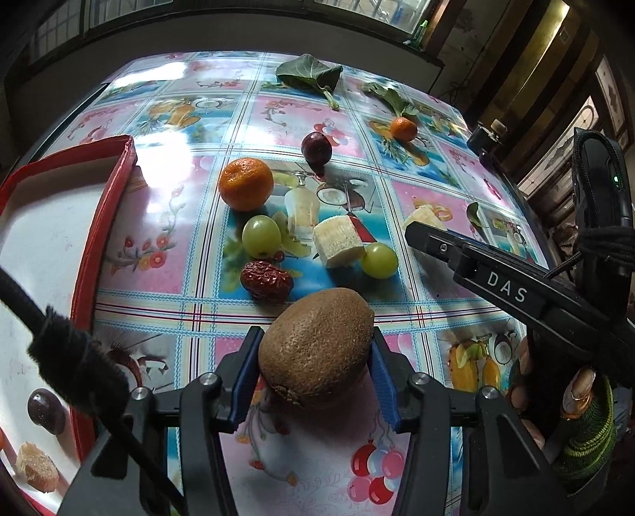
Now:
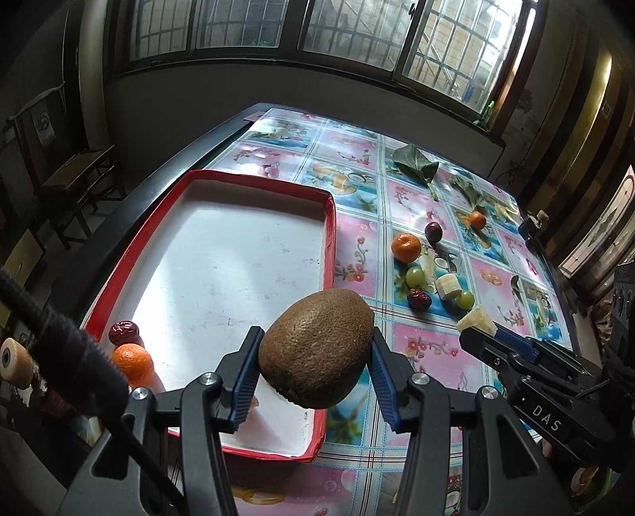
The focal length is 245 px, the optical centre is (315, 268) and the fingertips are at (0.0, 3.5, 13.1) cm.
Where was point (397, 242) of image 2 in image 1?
[222, 177]
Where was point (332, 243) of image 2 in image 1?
[103, 211]
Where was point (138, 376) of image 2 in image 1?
out of view
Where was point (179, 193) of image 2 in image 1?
[3, 208]
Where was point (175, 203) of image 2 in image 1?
[1, 220]
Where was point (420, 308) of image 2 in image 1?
[268, 298]
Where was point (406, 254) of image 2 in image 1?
[242, 195]
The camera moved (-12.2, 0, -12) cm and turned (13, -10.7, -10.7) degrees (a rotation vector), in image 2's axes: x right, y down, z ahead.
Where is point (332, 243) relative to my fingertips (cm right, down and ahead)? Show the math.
In image 1: (103, 211)
Lens distortion: too large to triangulate
Depth ≈ 25.0 cm
Right of the camera = (x - centre x) × depth / focal length = (332 - 315) × 25.0 / 245 = 1.7 cm
Down from the camera = (y - centre y) × depth / focal length = (243 - 268) × 25.0 / 245 = -2.6 cm
From the fingertips = (right, down, depth) - fingertips = (1.7, -2.6, 25.0) - (0.0, 3.5, 13.1) = (1.7, -6.1, 11.9) cm
Between the fingers? no
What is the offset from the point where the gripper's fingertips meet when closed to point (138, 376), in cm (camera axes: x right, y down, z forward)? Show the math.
In image 1: out of view, so can't triangulate
Depth ≈ 13.1 cm
Right of the camera ≈ -12.9 cm
Down from the camera ≈ 7.8 cm
From the fingertips = (right, down, depth) - fingertips = (-12.9, 7.8, 13.1) - (0.0, 3.5, 13.1) = (-12.9, 4.3, 0.0) cm
Between the fingers? no
